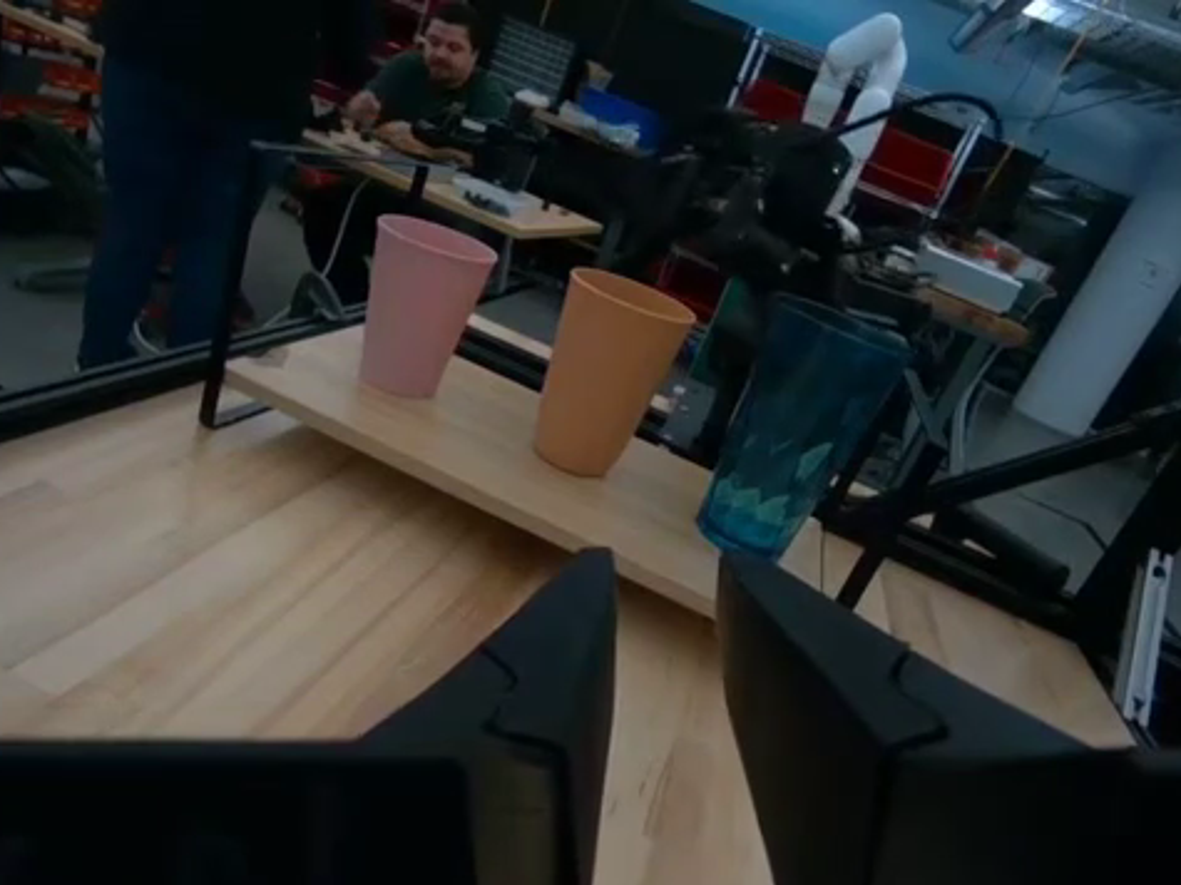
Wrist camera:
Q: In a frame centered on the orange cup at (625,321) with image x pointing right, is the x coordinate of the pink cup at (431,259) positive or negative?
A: Negative.
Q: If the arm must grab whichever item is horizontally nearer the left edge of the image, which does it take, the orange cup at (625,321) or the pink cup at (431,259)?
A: The pink cup.
